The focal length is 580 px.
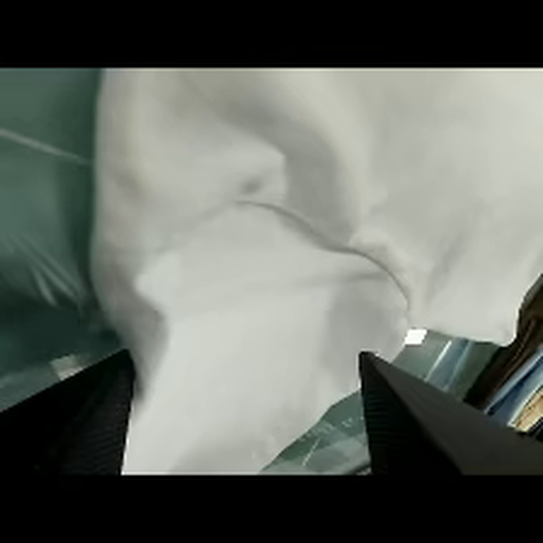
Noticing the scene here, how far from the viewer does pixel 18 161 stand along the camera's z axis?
0.395ft

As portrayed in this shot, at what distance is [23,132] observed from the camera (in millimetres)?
118

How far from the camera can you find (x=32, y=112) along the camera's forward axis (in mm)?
118
